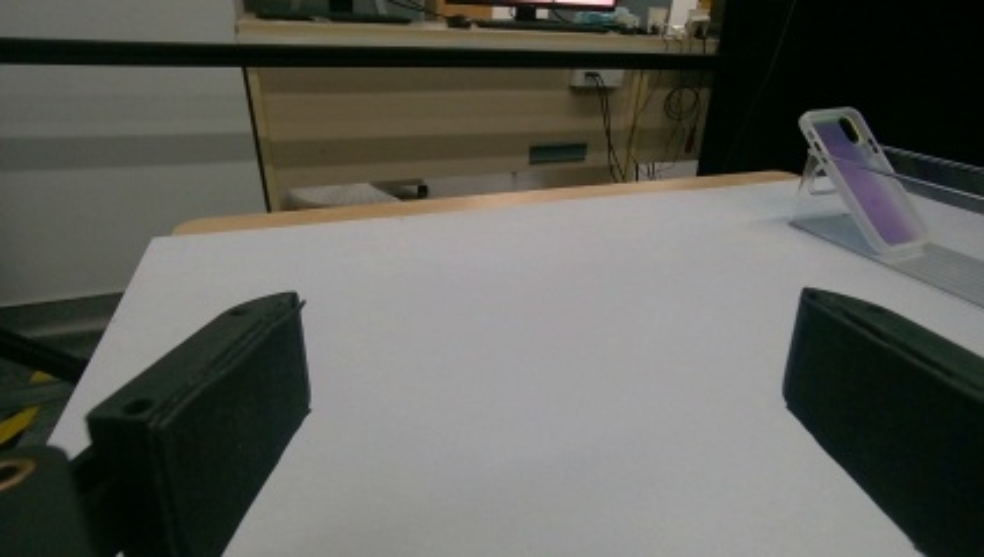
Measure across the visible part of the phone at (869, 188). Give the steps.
Real size ~ 15.1 cm
Edge pixels: (823, 110), (906, 250)
Size in the image = sqrt((906 - 823)**2 + (250 - 110)**2) = 163 px
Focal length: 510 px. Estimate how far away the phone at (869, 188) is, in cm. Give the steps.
Depth = focal length * real size / size in the image = 510 * 15.1 / 163 = 47.2 cm
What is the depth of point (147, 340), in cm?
28.1
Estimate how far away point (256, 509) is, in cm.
19.1
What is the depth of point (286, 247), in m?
0.395
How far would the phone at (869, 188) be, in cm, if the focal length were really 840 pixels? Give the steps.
Depth = focal length * real size / size in the image = 840 * 15.1 / 163 = 77.8 cm
